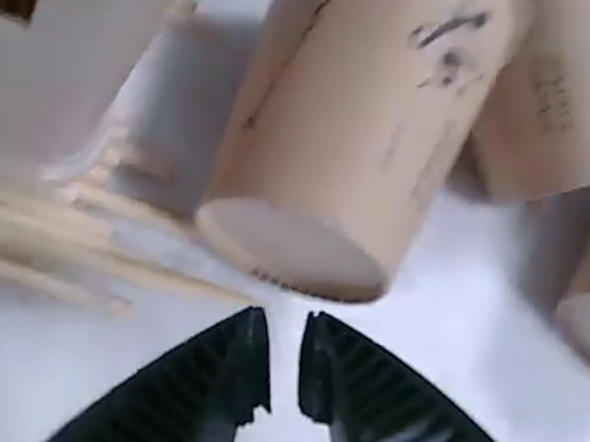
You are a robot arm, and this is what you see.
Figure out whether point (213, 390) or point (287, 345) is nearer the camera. Point (213, 390)
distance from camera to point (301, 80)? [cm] Roughly 16.8 cm
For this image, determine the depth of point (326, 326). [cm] Roughly 12.5 cm
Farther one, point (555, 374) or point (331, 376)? Point (555, 374)
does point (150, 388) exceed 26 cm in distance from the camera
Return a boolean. False
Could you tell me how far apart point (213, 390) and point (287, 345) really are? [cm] Roughly 10.3 cm
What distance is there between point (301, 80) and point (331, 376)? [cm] Roughly 8.1 cm
